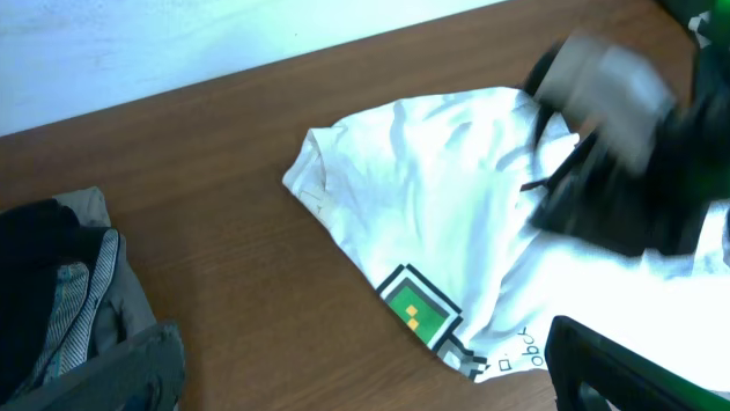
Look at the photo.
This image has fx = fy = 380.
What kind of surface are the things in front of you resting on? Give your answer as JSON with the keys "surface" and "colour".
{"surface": "wood-look tabletop", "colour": "brown"}

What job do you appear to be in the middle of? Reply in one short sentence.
I seem to be handling or folding laundry.

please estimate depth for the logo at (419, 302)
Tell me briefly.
Looks like 0.379 m.

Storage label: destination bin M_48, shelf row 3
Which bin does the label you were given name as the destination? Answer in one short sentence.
The destination is bin M_48.

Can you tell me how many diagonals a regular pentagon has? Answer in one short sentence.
A regular pentagon has five diagonals.

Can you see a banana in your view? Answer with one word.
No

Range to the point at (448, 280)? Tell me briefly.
Roughly 0.390 m.

